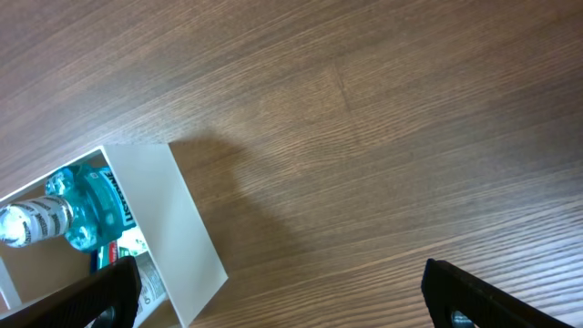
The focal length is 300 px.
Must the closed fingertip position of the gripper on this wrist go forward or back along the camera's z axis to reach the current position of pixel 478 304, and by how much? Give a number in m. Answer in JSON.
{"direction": "back", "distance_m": 0.024}

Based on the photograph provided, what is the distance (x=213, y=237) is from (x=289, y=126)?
6.49 inches

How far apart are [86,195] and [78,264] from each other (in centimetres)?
20.8

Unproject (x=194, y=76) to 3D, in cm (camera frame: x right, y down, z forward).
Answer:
(-11.3, -10.4, 35.4)

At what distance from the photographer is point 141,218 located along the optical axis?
27.0cm

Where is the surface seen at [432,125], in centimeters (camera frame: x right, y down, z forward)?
(15.0, -3.9, 30.9)

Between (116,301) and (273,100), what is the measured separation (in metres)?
0.282

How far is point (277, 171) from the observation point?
1.125ft

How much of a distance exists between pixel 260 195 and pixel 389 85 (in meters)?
0.188

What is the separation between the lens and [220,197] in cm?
35.8

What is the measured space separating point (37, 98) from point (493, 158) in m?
0.565

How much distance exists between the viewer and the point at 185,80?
35.6 centimetres

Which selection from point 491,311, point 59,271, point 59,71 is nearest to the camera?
point 491,311

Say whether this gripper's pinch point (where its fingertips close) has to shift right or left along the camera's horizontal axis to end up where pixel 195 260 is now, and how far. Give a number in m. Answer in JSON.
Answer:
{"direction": "left", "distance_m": 0.101}

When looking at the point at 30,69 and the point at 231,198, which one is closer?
the point at 231,198

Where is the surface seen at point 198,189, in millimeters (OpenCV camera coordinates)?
(-111, 32, 363)

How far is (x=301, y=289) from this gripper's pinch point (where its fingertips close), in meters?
0.278

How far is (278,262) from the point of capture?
0.351 meters

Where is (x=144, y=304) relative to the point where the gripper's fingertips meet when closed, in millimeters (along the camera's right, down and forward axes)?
(-127, 90, 162)

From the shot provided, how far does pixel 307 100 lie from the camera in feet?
1.086

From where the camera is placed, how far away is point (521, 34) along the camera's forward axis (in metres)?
0.288

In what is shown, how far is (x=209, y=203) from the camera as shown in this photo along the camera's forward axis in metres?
0.361

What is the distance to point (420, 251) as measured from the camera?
1.050ft

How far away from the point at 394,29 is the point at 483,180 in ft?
0.598

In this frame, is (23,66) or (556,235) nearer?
(556,235)

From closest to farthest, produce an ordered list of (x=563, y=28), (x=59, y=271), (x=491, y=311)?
(x=491, y=311)
(x=563, y=28)
(x=59, y=271)
